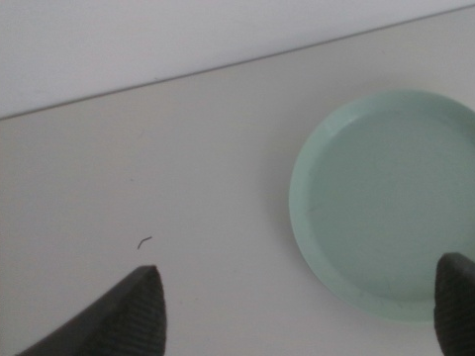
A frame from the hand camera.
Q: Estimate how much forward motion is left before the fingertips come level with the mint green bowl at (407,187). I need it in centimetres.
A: About 26.1 centimetres.
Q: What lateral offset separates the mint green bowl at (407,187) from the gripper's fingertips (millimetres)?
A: Right 99 millimetres.
